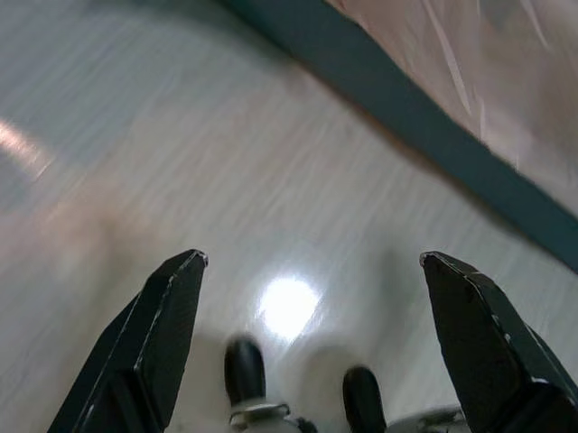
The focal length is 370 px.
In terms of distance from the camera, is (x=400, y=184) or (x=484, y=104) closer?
(x=484, y=104)

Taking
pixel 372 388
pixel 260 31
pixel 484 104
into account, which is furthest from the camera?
pixel 260 31

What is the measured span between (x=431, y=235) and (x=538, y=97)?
1.244ft

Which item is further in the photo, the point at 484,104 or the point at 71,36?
the point at 71,36

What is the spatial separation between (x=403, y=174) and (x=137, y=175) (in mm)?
561

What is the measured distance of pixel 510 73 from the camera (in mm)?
470

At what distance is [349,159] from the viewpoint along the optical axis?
2.639 feet

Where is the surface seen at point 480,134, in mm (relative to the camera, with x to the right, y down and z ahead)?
(297, -128, 579)

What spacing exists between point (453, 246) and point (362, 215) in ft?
0.727

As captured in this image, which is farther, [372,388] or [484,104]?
[372,388]

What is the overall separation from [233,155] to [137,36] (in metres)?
0.376

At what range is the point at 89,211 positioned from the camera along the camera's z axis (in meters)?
0.695

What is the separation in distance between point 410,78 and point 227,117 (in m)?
0.396

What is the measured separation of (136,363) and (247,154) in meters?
0.724

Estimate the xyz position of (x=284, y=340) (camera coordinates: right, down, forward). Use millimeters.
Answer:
(-15, 231, 682)

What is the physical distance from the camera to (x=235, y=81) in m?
0.823

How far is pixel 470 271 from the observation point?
0.299 ft

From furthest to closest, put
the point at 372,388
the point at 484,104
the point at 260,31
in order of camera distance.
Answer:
1. the point at 260,31
2. the point at 372,388
3. the point at 484,104

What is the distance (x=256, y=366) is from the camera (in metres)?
0.631

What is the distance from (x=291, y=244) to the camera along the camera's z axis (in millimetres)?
732

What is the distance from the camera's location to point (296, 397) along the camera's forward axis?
670mm

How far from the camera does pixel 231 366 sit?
0.631m

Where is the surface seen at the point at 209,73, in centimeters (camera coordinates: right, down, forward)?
(-18.6, -31.9, 82.3)
